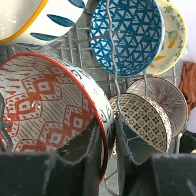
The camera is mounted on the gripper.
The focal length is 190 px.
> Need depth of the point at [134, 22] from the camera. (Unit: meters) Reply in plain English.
Looking through the camera, the point at [134, 22] is about 0.283 m away.
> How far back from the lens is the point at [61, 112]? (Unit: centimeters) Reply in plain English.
From where the picture was taken, the point at [61, 112] is about 18.0 cm away.
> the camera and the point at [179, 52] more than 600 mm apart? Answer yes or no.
No.
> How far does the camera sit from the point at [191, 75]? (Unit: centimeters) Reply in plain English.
The distance between the lens and the point at [191, 75] is 71.0 cm.
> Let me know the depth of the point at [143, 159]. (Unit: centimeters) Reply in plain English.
The camera is separated from the point at [143, 159] by 6.7 cm.
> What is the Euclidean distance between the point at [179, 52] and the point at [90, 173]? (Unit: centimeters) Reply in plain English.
Measured in 3D, the distance from the point at [179, 52] to the point at [90, 173] is 26.8 cm.
